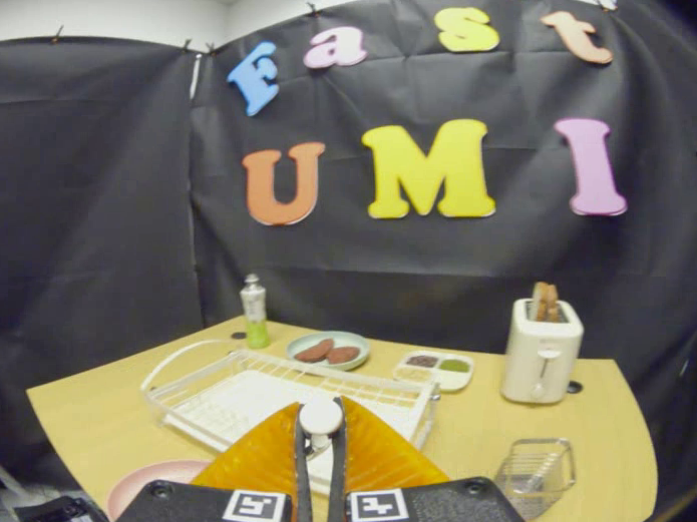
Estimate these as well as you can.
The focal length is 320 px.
In this picture, how far from the camera is the surface at (527, 91)? Round it.
Answer:
0.63 m
Compute the depth of the surface at (319, 247) in camera coordinates. Round it.
Answer:
0.95 m
Hey, which is nearer the camera, the surface at (467, 141) or the surface at (221, 134)?
Answer:
The surface at (467, 141)
Identify whichever of the surface at (352, 486) and the surface at (444, 104) lies farther from the camera.
Answer:
The surface at (444, 104)
The surface at (444, 104) to the surface at (319, 247), how far? Round it.
Answer:
0.59 m
Checking: how far is the surface at (252, 282) from my camera right now? Round it.
Answer:
0.79 m
Please determine how far apart the surface at (467, 141) and the surface at (352, 486) are. Round it.
Answer:
0.84 m
